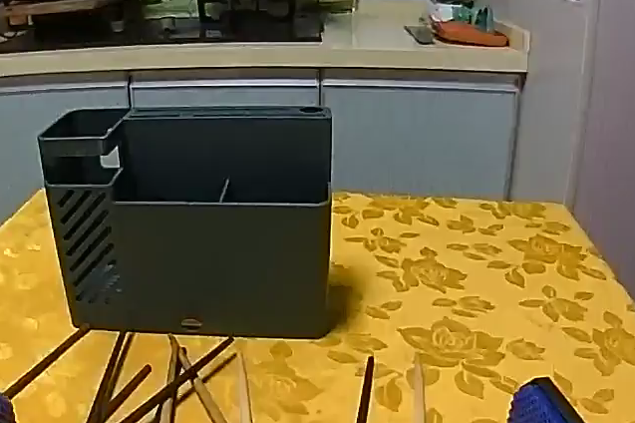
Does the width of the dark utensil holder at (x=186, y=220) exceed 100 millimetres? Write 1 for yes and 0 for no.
1
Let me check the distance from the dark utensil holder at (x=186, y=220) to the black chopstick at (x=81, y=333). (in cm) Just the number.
13.8
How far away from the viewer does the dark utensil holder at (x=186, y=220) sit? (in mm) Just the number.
433
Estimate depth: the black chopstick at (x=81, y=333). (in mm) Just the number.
478
